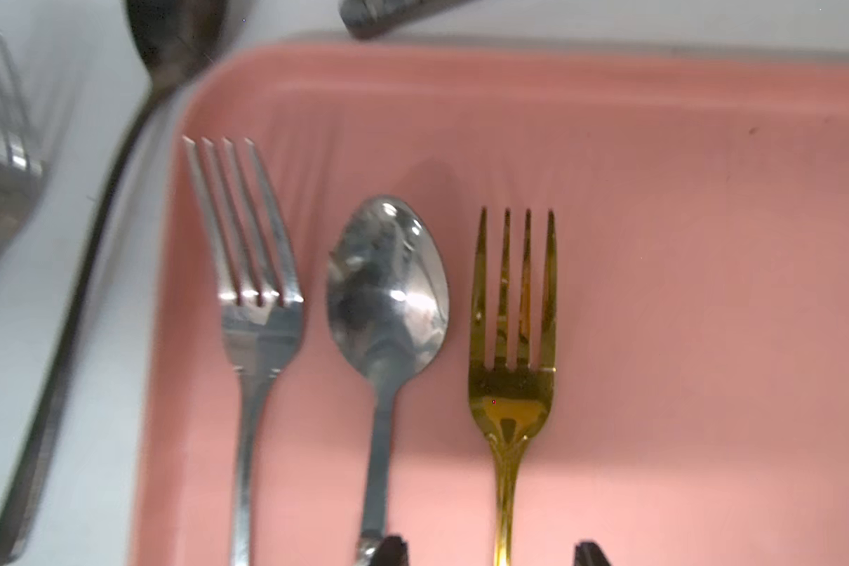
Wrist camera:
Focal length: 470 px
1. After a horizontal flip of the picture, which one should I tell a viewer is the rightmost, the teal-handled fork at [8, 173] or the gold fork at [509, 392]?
The teal-handled fork
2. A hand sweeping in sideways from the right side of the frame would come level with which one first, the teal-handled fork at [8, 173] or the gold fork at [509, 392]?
The gold fork
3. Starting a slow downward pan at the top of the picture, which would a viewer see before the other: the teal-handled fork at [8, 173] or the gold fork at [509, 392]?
The teal-handled fork
